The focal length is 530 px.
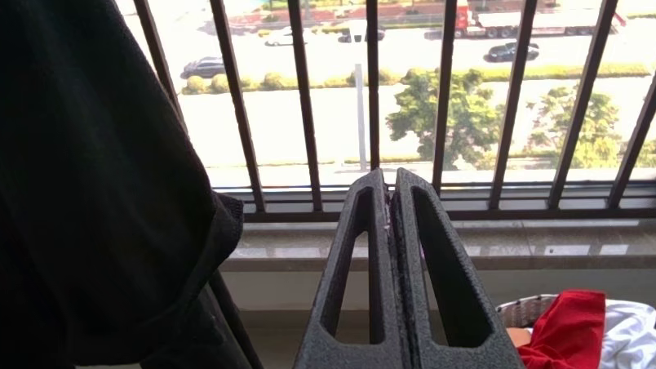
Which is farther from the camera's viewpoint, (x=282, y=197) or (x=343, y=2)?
(x=282, y=197)

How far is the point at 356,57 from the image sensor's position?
37.86 inches

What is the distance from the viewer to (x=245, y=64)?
990 millimetres

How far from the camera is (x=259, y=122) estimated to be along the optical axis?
1.081 m

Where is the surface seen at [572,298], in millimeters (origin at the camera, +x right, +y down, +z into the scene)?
(413, 192, 874)

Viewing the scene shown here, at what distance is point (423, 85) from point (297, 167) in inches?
13.04

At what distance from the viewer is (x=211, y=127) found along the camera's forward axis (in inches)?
43.25

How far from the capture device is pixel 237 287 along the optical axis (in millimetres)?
1218

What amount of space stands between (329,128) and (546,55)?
425 millimetres

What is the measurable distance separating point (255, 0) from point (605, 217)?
83.3cm

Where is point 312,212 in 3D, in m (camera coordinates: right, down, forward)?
(-0.032, 0.061, 1.161)

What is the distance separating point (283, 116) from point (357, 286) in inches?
16.04

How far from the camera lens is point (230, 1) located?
90.7 centimetres

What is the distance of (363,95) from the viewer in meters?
1.017

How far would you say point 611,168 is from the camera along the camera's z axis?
1.111m

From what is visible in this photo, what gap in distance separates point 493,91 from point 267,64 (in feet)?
1.390

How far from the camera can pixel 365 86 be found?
3.278 feet

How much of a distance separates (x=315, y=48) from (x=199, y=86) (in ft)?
0.791

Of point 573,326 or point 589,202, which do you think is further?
point 589,202

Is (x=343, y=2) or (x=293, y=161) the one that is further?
(x=293, y=161)

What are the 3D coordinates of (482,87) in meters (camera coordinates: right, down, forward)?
(0.289, -0.181, 0.990)
